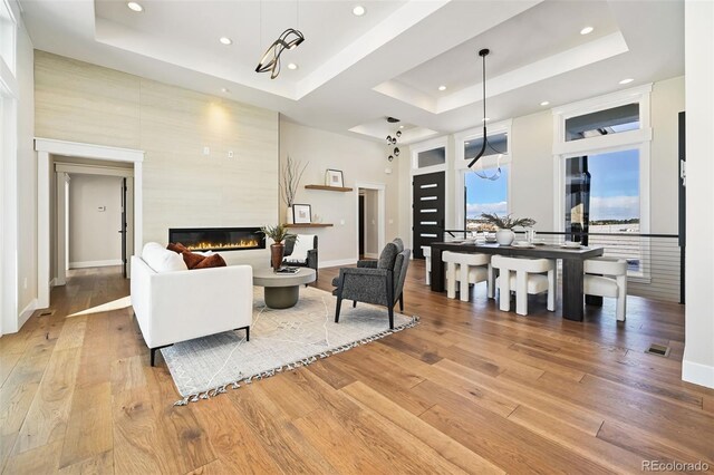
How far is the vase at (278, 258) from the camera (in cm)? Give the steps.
Endpoints: (277, 242), (277, 271)
Physical size ~ 34.7 cm
Size in the image = 271 - 242 = 29 px
Focal length ~ 310 px
Distance = focal length * physical size / size in the image = 310 * 34.7 / 29 = 370.9 cm
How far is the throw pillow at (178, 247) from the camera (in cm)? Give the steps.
Endpoints: (168, 243), (189, 252)
Physical size ~ 23.5 cm
Size in the image = sqrt((189 - 168)**2 + (252 - 243)**2) = 23 px
Distance = focal length * physical size / size in the image = 310 * 23.5 / 23 = 316.7 cm
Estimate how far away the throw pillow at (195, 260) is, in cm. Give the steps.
Endpoints: (182, 257), (205, 257)
Physical size ~ 20.5 cm
Size in the image = 205 - 182 = 23 px
Distance = focal length * physical size / size in the image = 310 * 20.5 / 23 = 276.3 cm
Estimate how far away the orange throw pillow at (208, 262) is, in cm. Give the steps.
Endpoints: (194, 267), (226, 264)
Physical size ~ 28.8 cm
Size in the image = sqrt((226 - 194)**2 + (267 - 264)**2) = 32 px
Distance = focal length * physical size / size in the image = 310 * 28.8 / 32 = 279.0 cm
